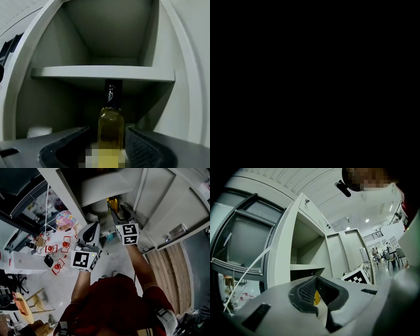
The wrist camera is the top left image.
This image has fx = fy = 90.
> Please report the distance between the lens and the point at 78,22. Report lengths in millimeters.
~297 mm
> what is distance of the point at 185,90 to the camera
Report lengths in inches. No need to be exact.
~3 in
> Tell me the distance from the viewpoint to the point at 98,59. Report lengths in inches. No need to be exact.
~22 in
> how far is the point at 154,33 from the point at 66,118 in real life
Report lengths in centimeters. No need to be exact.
~41 cm
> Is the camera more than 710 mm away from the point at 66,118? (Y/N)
N
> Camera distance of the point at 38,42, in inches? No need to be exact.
~7 in
